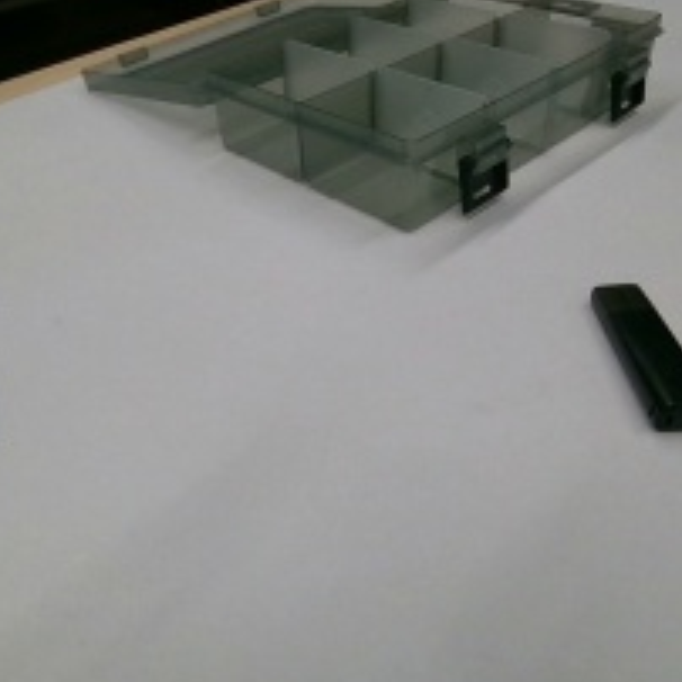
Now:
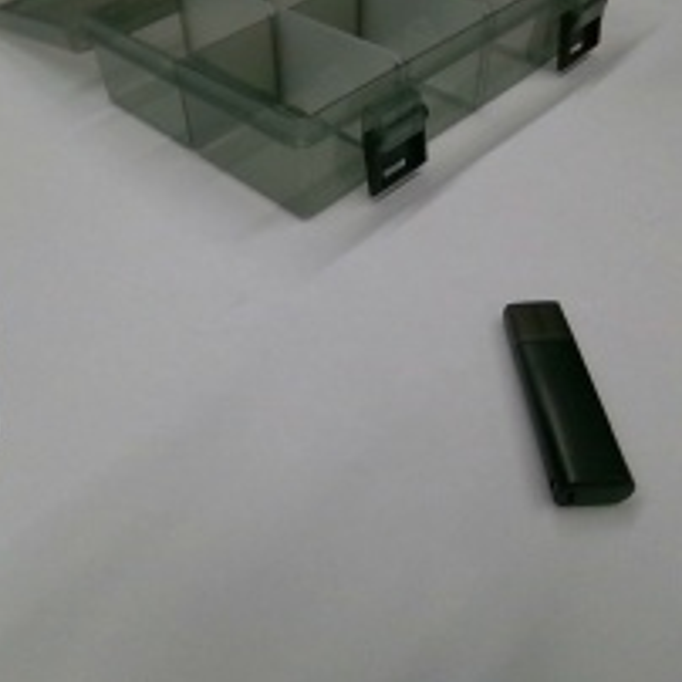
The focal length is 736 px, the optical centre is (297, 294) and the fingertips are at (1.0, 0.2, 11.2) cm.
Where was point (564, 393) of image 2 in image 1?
[652, 344]
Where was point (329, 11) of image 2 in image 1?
[417, 70]
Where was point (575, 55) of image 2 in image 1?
[625, 110]
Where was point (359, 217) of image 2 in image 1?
[454, 231]
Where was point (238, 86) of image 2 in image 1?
[351, 122]
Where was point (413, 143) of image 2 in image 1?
[498, 170]
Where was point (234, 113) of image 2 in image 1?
[351, 142]
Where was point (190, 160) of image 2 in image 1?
[301, 191]
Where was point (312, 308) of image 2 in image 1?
[423, 297]
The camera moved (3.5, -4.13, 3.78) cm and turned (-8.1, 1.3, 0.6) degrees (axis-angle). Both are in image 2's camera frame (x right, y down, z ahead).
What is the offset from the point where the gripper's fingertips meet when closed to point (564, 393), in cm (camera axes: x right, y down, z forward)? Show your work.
Same point in image 1: (652, 344)
Lens distortion: small
Without the rotation = (652, 344) rotated by (8.1, -1.3, -0.6) degrees = (632, 236)
Shift in y = 236 - 393 = -157 px
Pixels from centre = 236 - 294 = -58 px
Depth = (focal length · move down - pixels from centre · move ahead) / shift = (736 · (-4.13) - (-58) · 3.78) / (-157) = (-3039.68 - (-219.24)) / (-157) = -2820.44 / (-157) = 18.0 cm
Right of the camera = (x - centre x) · depth / focal length = (564 - 297) · 18.0 / 736 = 6.5 cm
Down from the camera = (y - centre y) · depth / focal length = (393 - 294) · 18.0 / 736 = 2.4 cm
Offset = (right, down, depth) - fingertips = (6.5, 2.4, 18.0) - (1.0, 0.2, 11.2) = (5.5, 2.2, 6.8) cm
Would closing now pinch that exact spot? no
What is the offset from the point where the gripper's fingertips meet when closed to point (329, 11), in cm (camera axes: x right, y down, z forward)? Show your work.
Same point in image 1: (417, 70)
Lens distortion: small
Without the rotation = (417, 70) rotated by (8.1, -1.3, -0.6) degrees = (403, -50)
Shift in x = 403 - 329 = 74 px
Pixels from centre = 403 - 297 = 106 px
Depth = (focal length · move right - pixels from centre · move ahead) / shift = (736 · 3.5 - 106 · 3.78) / 74 = (2576 - 400.68) / 74 = 2175.32 / 74 = 29.4 cm
Right of the camera = (x - centre x) · depth / focal length = (329 - 297) · 29.4 / 736 = 1.3 cm
Down from the camera = (y - centre y) · depth / focal length = (11 - 294) · 29.4 / 736 = -11.3 cm
Offset = (right, down, depth) - fingertips = (1.3, -11.3, 29.4) - (1.0, 0.2, 11.2) = (0.3, -11.5, 18.2) cm
Would closing now pinch that exact spot? no
